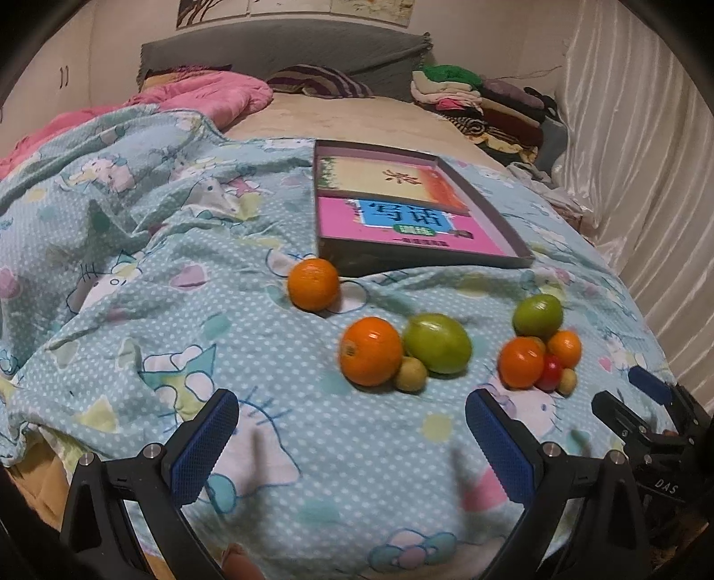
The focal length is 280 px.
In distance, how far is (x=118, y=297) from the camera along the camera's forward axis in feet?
0.49

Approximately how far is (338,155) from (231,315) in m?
0.36

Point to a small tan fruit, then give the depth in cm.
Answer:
[411,374], 16.4 cm

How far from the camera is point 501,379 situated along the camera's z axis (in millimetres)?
187

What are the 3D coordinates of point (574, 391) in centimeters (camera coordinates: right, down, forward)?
(19.7, 7.1, 18.0)

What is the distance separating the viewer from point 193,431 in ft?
0.24

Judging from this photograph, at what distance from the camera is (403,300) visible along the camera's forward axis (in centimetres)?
20.2

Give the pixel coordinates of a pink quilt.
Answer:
(209, 96)

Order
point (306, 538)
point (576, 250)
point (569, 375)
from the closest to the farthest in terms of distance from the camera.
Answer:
1. point (306, 538)
2. point (569, 375)
3. point (576, 250)

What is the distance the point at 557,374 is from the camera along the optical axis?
0.580 ft

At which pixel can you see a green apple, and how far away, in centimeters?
[437,342], 17.0 centimeters

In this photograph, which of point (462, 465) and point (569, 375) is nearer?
point (462, 465)

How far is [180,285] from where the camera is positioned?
18.4 centimetres

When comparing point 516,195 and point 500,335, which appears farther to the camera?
point 516,195

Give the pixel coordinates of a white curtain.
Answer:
(643, 178)

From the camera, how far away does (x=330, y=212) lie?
28.1 cm

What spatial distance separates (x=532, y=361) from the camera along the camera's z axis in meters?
0.17

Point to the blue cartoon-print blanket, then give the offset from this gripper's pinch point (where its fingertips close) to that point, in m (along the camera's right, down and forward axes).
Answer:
(222,321), offset (-0.084, -0.029, 0.030)

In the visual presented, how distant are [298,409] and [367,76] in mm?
2104

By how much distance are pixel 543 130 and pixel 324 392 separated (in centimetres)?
212.2

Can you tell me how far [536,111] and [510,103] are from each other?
217mm

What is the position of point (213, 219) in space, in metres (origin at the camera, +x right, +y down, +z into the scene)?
(-0.148, -0.098, 0.250)

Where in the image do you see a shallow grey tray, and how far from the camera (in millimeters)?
(414, 256), 214 millimeters
